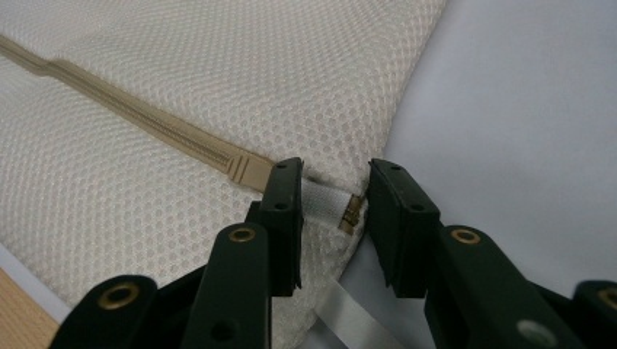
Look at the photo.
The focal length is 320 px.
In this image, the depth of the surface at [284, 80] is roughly 13 cm.
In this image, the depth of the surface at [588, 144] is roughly 11 cm.
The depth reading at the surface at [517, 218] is 10 cm.
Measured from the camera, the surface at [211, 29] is 17 cm away.
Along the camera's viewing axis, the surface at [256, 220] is 8 cm out.
